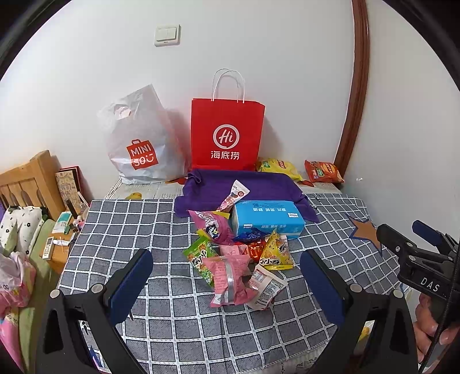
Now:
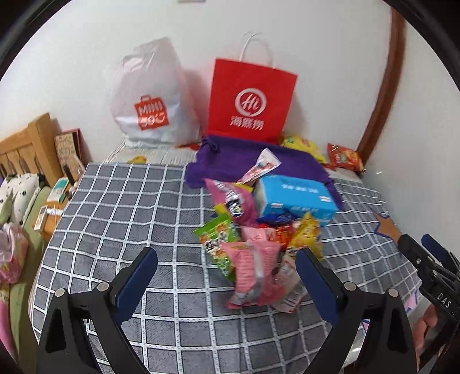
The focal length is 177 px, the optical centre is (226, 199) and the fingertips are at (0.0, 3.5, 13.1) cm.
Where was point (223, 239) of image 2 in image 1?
[204, 255]
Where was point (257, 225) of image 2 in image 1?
[233, 243]
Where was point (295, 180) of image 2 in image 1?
[266, 202]
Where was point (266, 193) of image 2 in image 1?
[238, 217]
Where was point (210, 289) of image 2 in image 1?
[197, 294]
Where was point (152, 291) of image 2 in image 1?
[153, 298]
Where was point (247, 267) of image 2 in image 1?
[221, 274]
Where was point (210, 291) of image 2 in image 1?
[197, 295]
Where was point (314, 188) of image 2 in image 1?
[282, 208]
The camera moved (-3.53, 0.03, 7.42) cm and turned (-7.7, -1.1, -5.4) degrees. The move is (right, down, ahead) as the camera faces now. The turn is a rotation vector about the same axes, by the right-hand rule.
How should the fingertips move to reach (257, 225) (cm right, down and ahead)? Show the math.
Match in image 1: (233, 243)
Lens distortion: small
Corrected for the turn = (233, 243) rotated by (7.7, 1.1, 5.4) degrees = (233, 219)
Disparity in x = 233 - 257 = -24 px
Pixels from centre = 233 - 226 = 7 px
Depth = (focal length * move right - pixels from centre * move ahead) / disparity = (177 * (-3.53) - 7 * 7.42) / (-24) = (-624.81 - 51.94) / (-24) = -676.75 / (-24) = 28.2 cm
Right of the camera = (x - centre x) * depth / focal length = (257 - 226) * 28.2 / 177 = 4.9 cm
Down from the camera = (y - centre y) * depth / focal length = (225 - 199) * 28.2 / 177 = 4.1 cm
From the fingertips = (right, down, depth) - fingertips = (4.9, 4.1, 28.2) - (0.0, 3.5, 13.1) = (4.9, 0.6, 15.1) cm
Would the fingertips close on that exact spot? no
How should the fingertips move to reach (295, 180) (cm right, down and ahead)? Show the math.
Match in image 1: (266, 202)
Lens distortion: too large to triangulate
Depth by eye ≈ 33.4 cm
Right of the camera ≈ 13.7 cm
Down from the camera ≈ -3.9 cm
From the fingertips = (right, down, depth) - fingertips = (13.7, -3.9, 33.4) - (0.0, 3.5, 13.1) = (13.7, -7.4, 20.3) cm
Would the fingertips close on that exact spot? no
